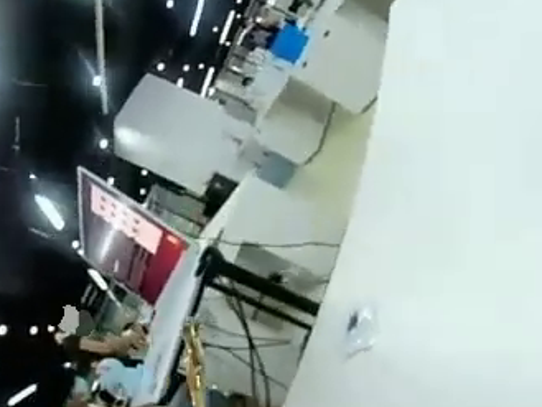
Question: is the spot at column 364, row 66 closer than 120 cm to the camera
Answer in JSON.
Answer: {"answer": false}

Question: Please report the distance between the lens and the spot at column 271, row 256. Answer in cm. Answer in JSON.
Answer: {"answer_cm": 201}

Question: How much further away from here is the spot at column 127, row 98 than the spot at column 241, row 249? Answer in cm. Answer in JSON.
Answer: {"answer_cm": 277}

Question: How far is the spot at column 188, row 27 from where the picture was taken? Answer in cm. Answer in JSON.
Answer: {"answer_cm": 534}

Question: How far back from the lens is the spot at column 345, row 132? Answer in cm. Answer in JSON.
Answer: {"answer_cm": 333}

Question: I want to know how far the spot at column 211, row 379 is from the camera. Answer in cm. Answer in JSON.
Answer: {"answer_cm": 165}

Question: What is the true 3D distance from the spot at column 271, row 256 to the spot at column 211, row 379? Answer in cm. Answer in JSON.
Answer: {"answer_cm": 77}

